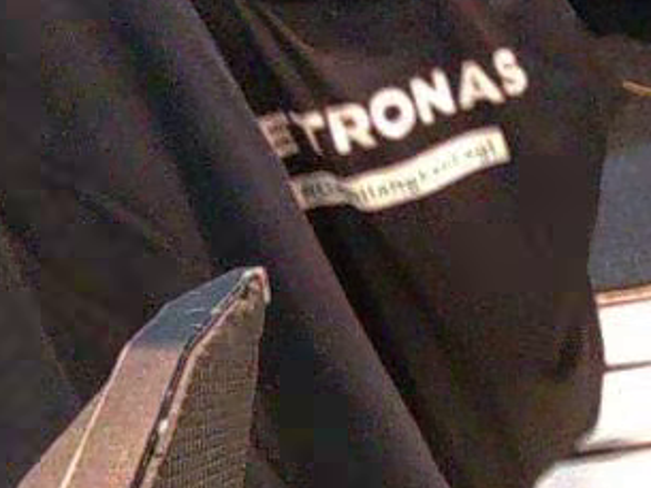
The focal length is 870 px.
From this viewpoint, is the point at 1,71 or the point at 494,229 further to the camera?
the point at 494,229

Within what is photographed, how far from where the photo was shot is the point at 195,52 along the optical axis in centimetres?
42.0

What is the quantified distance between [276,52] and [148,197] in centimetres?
20.6

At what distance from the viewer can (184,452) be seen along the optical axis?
0.277 ft

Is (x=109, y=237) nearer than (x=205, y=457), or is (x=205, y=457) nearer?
(x=205, y=457)

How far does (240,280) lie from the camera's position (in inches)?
4.33

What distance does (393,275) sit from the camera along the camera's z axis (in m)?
0.679

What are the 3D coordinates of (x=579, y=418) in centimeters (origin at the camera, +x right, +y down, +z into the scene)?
(25.6, 17.6, 86.3)

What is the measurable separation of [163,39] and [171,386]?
0.347 metres

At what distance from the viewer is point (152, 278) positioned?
1.442 ft

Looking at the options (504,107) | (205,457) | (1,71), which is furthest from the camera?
(504,107)

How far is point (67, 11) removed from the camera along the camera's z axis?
39.6cm

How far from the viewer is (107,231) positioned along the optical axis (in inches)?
16.71

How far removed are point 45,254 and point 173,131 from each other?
8.0 centimetres

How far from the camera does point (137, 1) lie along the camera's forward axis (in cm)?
40.5

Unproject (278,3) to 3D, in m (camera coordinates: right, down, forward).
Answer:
(-0.031, -0.164, 0.590)

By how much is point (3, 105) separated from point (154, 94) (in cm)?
6.5

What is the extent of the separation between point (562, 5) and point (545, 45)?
3.9 centimetres

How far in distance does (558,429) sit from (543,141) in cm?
31.9

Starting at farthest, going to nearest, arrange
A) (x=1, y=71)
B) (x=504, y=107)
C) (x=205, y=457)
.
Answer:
(x=504, y=107) → (x=1, y=71) → (x=205, y=457)

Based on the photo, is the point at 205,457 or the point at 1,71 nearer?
the point at 205,457

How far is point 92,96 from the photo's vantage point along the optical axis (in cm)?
40.7

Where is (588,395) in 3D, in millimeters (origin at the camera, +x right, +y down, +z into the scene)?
(267, 154, 866)
